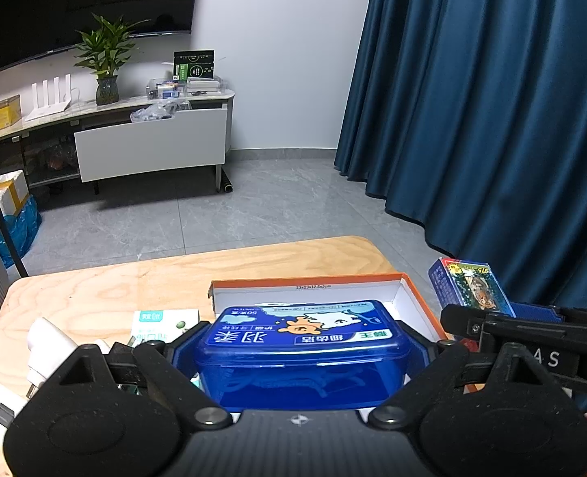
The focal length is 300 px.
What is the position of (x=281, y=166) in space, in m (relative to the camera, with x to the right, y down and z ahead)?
(-0.070, -0.408, 1.695)

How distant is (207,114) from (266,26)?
66.8cm

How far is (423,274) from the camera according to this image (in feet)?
3.477

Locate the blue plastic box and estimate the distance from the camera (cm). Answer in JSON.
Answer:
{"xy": [303, 344], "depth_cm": 11.2}

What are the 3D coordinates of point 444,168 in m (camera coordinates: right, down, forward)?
(0.630, -0.304, 1.137)

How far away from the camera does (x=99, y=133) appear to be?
89.5 centimetres

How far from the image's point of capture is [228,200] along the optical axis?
51.80 inches

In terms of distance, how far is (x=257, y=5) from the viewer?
117.1 cm

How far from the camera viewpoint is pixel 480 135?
907 millimetres

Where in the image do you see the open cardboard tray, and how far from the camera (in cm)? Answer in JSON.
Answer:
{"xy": [408, 304], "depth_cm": 32.8}

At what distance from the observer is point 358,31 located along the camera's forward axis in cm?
137.8

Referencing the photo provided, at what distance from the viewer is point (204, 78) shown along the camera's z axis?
1.245m

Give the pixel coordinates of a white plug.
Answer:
(46,344)

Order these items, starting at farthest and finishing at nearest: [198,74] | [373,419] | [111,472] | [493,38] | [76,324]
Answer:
[198,74], [493,38], [76,324], [373,419], [111,472]

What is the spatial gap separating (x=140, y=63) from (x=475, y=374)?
1632 millimetres

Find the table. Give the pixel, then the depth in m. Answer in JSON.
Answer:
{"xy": [99, 287], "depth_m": 0.327}

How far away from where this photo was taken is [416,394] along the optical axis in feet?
0.208

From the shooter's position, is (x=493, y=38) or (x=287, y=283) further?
(x=493, y=38)

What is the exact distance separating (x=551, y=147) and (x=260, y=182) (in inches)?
50.52

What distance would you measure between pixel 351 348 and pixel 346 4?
5.805 ft
